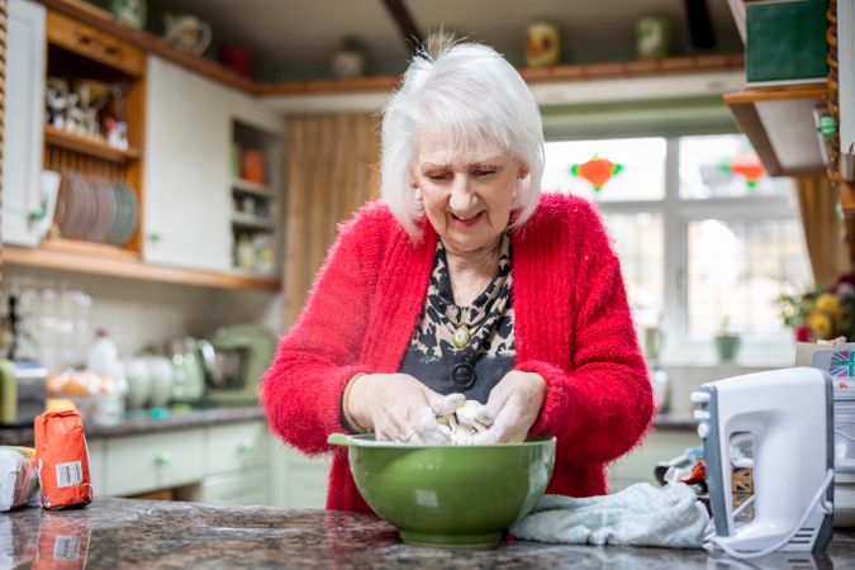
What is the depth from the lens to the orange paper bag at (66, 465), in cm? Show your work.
Opposite edges: (57, 410), (68, 508)
Actual size across the line of sight ≈ 14.5 cm
Apparent size = √((68 − 57)² + (508 − 410)²) = 99 px
Focal length ≈ 1010 px
Depth = focal length × actual size / apparent size = 1010 × 14.5 / 99 = 147.9 cm
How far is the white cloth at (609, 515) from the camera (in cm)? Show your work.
Opposite edges: (513, 525), (709, 525)
Actual size across the line of sight ≈ 23.7 cm
Apparent size = 709 − 513 = 196 px
Depth = focal length × actual size / apparent size = 1010 × 23.7 / 196 = 122.1 cm
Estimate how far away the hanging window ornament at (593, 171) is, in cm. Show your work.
Opposite edges: (592, 190), (622, 164)
Actual size across the line of sight ≈ 18.6 cm
Apparent size = √((622 − 592)² + (190 − 164)²) = 40 px
Depth = focal length × actual size / apparent size = 1010 × 18.6 / 40 = 469.6 cm
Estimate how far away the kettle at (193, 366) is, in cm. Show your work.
Opposite edges: (192, 337), (192, 404)
Actual size across the line of sight ≈ 28.8 cm
Apparent size = 404 − 337 = 67 px
Depth = focal length × actual size / apparent size = 1010 × 28.8 / 67 = 434.1 cm
